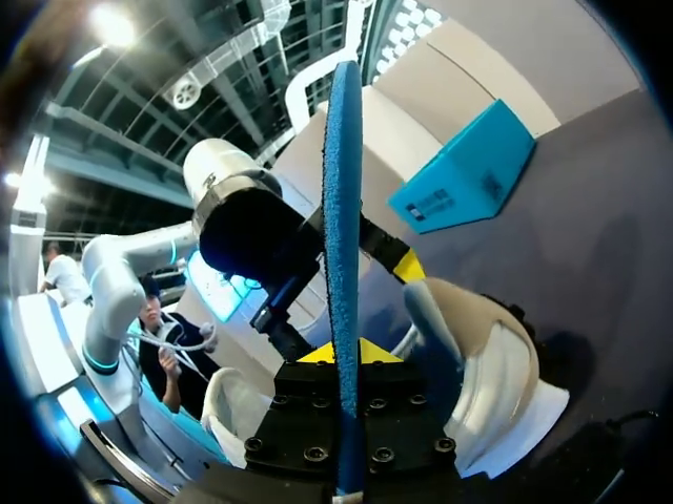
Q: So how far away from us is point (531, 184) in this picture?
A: About 273 millimeters.
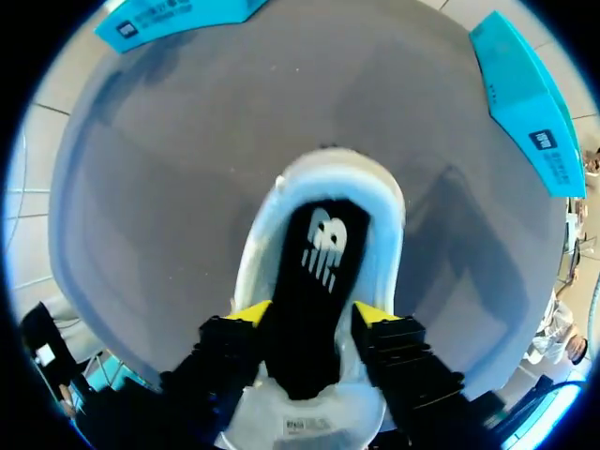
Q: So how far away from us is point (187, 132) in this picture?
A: About 165 millimeters.
